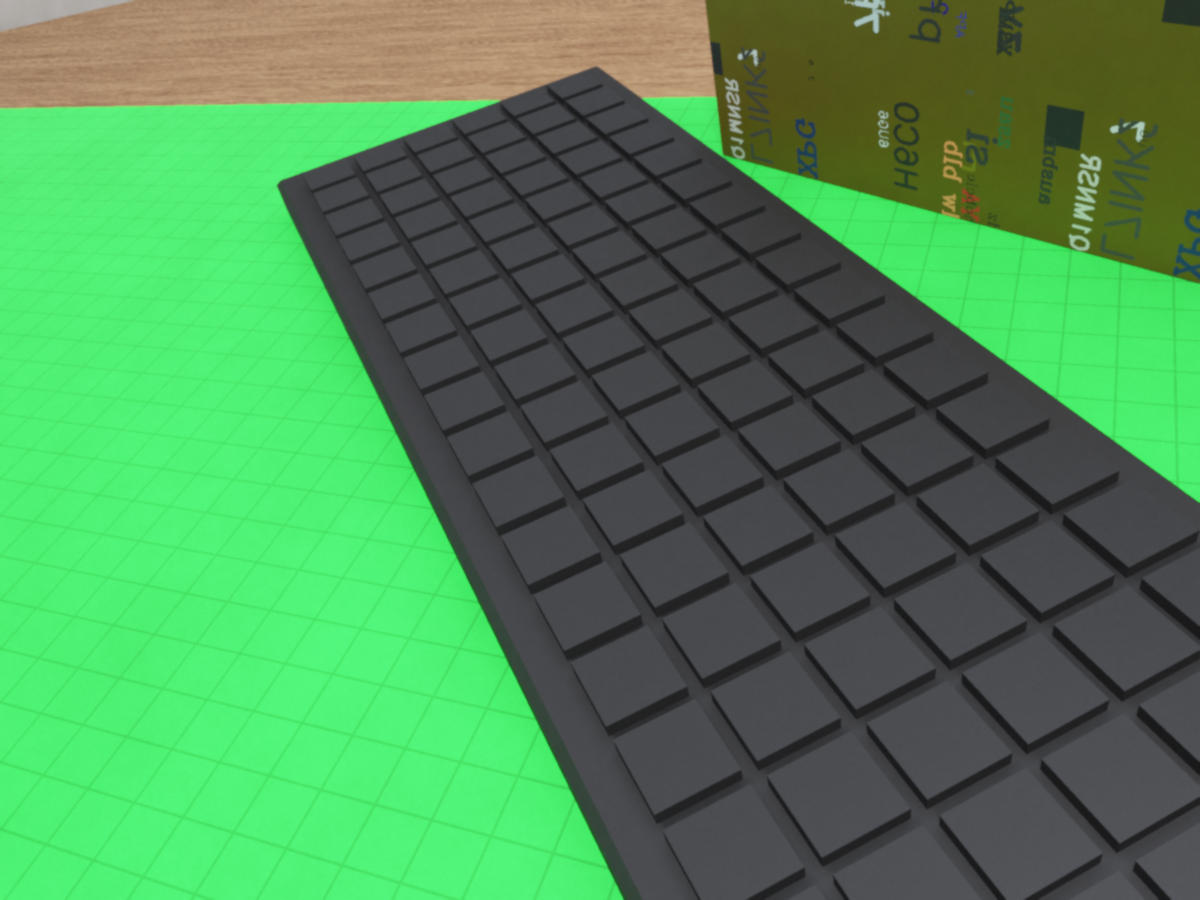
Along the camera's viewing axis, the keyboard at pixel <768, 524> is two hundred thirteen millimetres out.
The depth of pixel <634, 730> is one hundred eighty-three millimetres.
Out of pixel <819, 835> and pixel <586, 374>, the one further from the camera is pixel <586, 374>.
